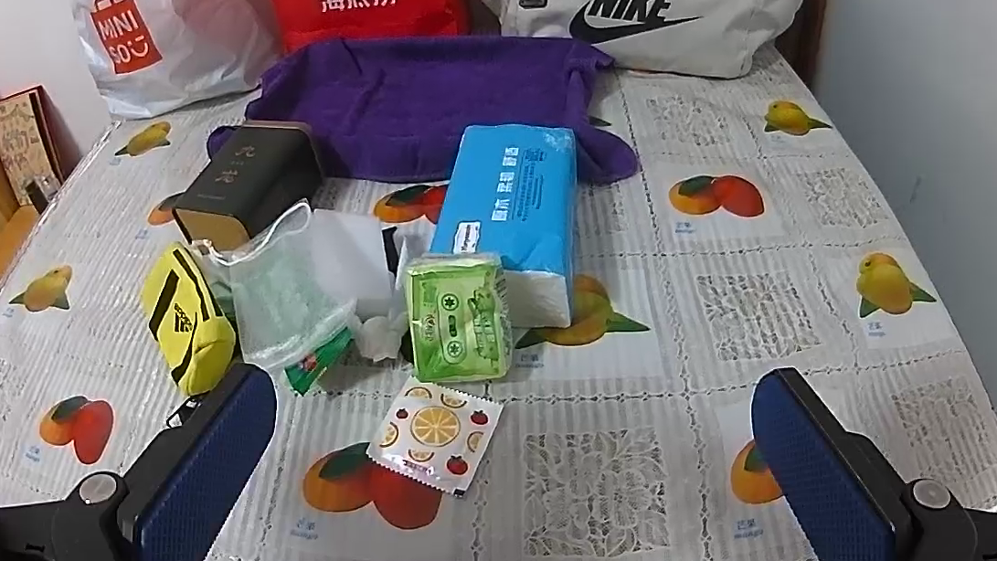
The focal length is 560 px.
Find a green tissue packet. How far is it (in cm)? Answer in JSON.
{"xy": [457, 319], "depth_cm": 31.6}
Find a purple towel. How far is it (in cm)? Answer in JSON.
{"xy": [429, 109], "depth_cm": 57.0}
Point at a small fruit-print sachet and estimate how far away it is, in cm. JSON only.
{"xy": [434, 433], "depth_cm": 30.9}
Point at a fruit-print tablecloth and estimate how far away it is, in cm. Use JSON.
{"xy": [777, 282], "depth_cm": 38.4}
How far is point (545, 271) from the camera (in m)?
0.334
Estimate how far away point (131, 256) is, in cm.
43.5
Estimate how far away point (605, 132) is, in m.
0.480
